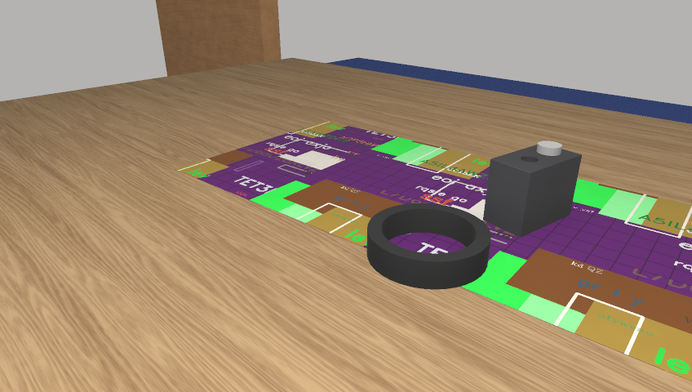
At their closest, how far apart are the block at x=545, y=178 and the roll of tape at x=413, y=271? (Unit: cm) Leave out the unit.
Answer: 4
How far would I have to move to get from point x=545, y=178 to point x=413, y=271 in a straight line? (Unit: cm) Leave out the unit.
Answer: 16
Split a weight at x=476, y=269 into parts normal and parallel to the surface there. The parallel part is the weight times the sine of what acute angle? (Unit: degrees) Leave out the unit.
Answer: 90
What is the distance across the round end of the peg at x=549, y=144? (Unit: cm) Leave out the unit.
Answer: 2
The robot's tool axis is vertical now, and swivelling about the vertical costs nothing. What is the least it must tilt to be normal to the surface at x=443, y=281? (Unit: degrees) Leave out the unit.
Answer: 90
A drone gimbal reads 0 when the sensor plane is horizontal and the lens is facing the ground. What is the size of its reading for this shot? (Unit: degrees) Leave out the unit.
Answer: 66
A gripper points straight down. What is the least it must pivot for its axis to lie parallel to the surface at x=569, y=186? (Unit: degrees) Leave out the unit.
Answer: 0
